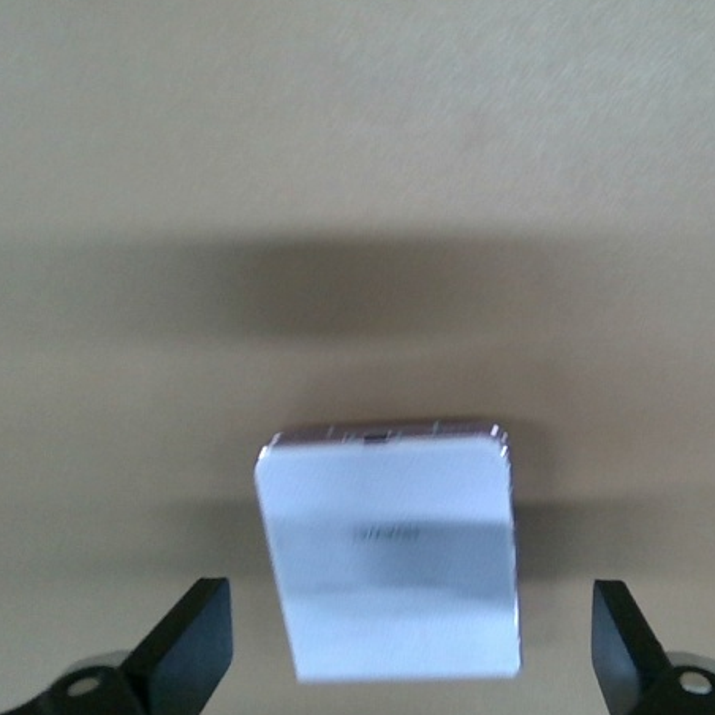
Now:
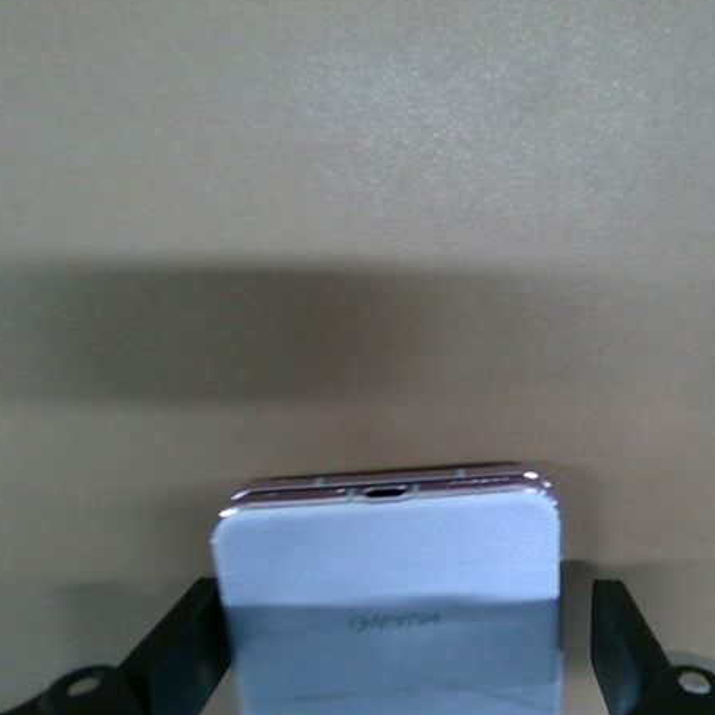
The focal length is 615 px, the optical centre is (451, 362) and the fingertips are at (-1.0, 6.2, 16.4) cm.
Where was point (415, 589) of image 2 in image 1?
[400, 510]
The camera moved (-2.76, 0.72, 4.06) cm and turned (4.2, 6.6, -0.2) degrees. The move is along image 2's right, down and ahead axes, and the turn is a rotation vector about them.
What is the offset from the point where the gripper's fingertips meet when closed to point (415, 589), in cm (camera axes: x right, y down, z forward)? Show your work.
Match in image 1: (400, 510)
Lens distortion: small
With the camera's turn undone = (400, 510) rotated by (-4.2, -6.6, 0.2) degrees = (325, 561)
Parallax in x = 325 - 415 = -90 px
Pixels from centre = 325 - 451 = -126 px
Depth = (focal length · move right - pixels from centre · move ahead) / parallax = (615 · (-2.76) - (-126) · 4.06) / (-90) = (-1697.4 - (-511.56)) / (-90) = -1185.84 / (-90) = 13.2 cm
Right of the camera = (x - centre x) · depth / focal length = (415 - 451) · 13.2 / 615 = -0.8 cm
Down from the camera = (y - centre y) · depth / focal length = (589 - 362) · 13.2 / 615 = 4.9 cm
Offset = (right, down, depth) - fingertips = (-0.8, 4.9, 13.2) - (-1.0, 6.2, 16.4) = (0.2, -1.3, -3.2) cm
Between the fingers? maybe
